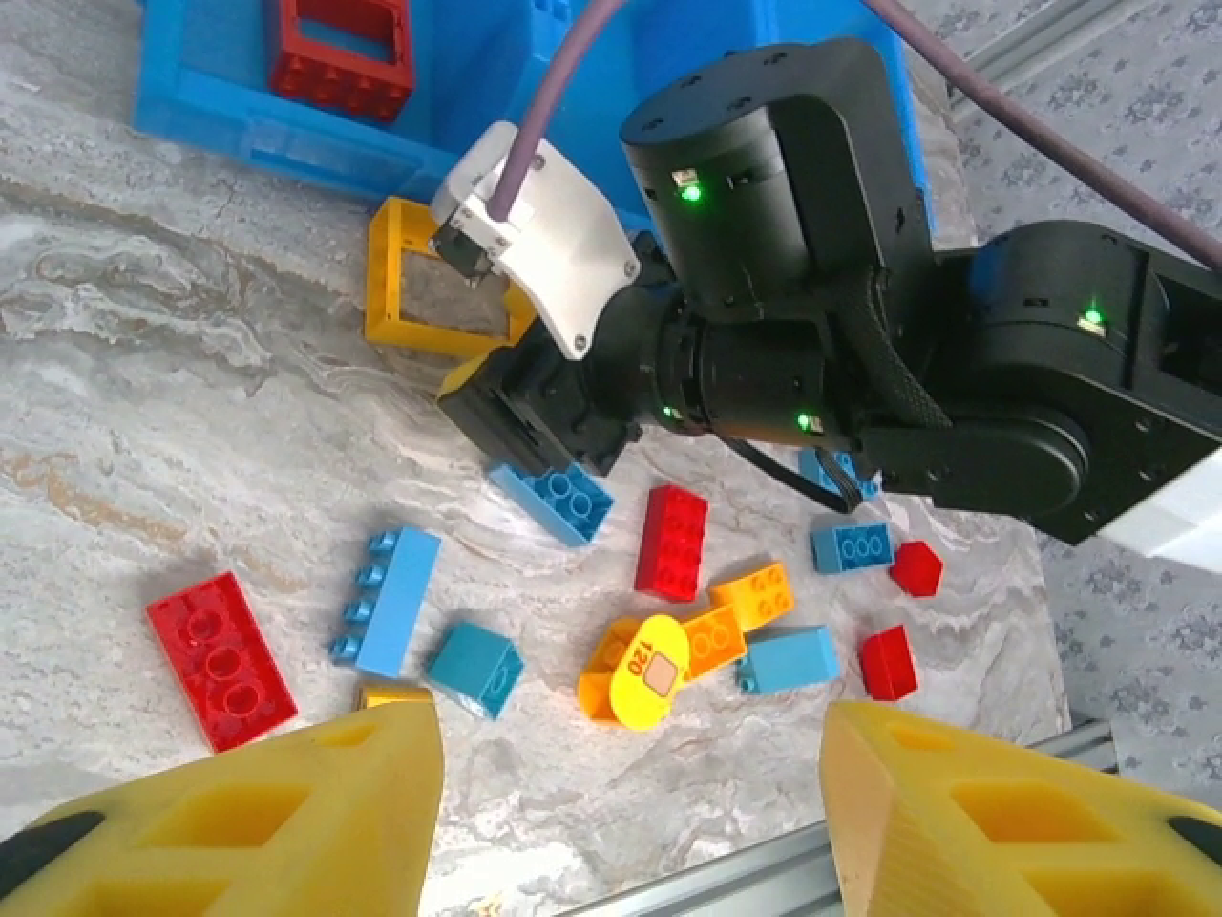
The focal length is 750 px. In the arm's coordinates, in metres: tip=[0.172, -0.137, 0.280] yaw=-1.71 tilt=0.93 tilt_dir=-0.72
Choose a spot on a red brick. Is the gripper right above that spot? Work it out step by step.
Red brick: pixel (222, 654)
Spot straight below the gripper: (248, 700)
Offset right in the image ≈ -0.012 m
Offset up in the image ≈ 0.018 m
Image right, in the arm's axes = (cos(yaw), sin(yaw)) = (cos(-1.71), sin(-1.71)) = (-0.139, -0.990)
Image up, in the arm's axes = (-sin(yaw), cos(yaw)) = (0.990, -0.139)
Move = offset right * image right + offset up * image up = -0.012 * (-0.139, -0.990) + 0.018 * (0.990, -0.139) = (0.019, 0.009) m
Target = tip + move = (0.172, -0.137) + (0.019, 0.009) = (0.191, -0.128) m
Length of the move = sqrt(0.019^2 + 0.009^2) = 0.021 m
Lined up (within 0.02 m)? 0.021 >= 0.02, so no
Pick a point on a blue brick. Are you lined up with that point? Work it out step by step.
Blue brick: pixel (388, 598)
Spot straight below the gripper: (248, 700)
Offset right in the image ≈ 0.049 m
Offset up in the image ≈ 0.042 m
Image right, in the arm's axes = (cos(yaw), sin(yaw)) = (cos(-1.71), sin(-1.71)) = (-0.139, -0.990)
Image up, in the arm's axes = (-sin(yaw), cos(yaw)) = (0.990, -0.139)
Move = offset right * image right + offset up * image up = 0.049 * (-0.139, -0.990) + 0.042 * (0.990, -0.139) = (0.035, -0.054) m
Target = tip + move = (0.172, -0.137) + (0.035, -0.054) = (0.207, -0.191) m
Length of the move = sqrt(0.035^2 + (-0.054)^2) = 0.064 m
Lined up (within 0.02 m)? 0.064 >= 0.02, so no
